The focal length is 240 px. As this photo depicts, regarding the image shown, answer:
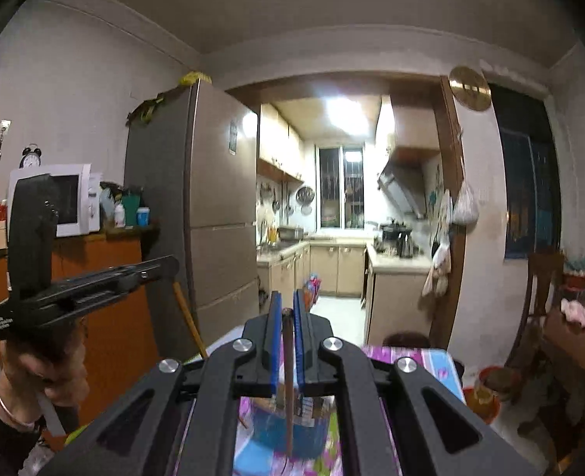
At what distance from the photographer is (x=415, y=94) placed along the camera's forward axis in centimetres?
137.3

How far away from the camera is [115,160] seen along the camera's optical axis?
1.04 metres

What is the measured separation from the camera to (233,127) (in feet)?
3.76

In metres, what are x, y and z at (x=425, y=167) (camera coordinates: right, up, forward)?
(1.262, 0.666, 1.940)

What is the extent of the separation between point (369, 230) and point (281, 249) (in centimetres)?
166.5

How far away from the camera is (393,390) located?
6.1 cm

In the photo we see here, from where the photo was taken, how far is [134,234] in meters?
0.90

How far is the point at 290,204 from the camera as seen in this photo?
3703mm

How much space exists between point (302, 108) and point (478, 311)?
2539mm

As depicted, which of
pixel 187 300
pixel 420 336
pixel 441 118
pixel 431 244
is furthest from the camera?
pixel 431 244

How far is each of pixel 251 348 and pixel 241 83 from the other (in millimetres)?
1907

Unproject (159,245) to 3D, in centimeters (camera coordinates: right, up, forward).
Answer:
(-63.1, -3.6, 100.4)

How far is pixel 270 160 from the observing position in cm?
224.4

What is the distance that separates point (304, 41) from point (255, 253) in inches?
62.87

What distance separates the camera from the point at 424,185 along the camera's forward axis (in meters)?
2.03

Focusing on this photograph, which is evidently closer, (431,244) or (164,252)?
(164,252)

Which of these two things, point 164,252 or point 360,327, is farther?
point 360,327
